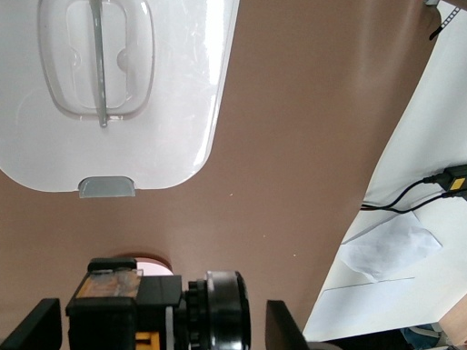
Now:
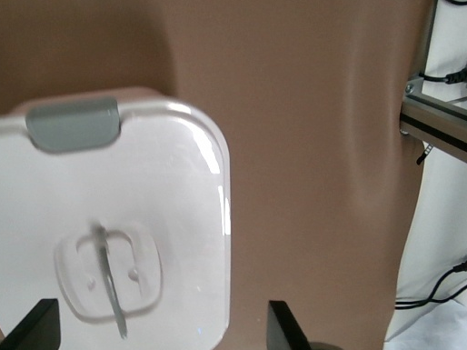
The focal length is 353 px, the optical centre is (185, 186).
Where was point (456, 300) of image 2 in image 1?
[415, 213]
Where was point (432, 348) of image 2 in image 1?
[381, 257]
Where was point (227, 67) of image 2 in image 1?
out of view
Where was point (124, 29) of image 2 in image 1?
out of view
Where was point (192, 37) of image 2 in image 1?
out of view
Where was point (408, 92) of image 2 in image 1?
out of view
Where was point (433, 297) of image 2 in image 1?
[396, 206]
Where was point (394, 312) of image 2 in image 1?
[359, 213]
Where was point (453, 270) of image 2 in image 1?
[422, 181]
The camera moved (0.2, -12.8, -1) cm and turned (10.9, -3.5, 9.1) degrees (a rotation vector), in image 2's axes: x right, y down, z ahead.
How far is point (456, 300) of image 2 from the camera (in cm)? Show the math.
In image 1: (415, 213)
Lens distortion: small
Without the rotation = (415, 213) rotated by (-10.9, 3.5, -9.1) degrees = (460, 243)
Parallax in y = 243 - 300 = -57 px
Pixels from centre = 243 - 186 = 57 px
Depth = (focal length · move down - pixels from centre · move ahead) / parallax = (353 · (-12.8) - 57 · (-1)) / (-57) = (-4518.4 - (-57)) / (-57) = -4461.4 / (-57) = 78.3 cm
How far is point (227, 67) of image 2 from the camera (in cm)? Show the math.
In image 1: out of view, so can't triangulate
Estimated depth ≈ 41.2 cm
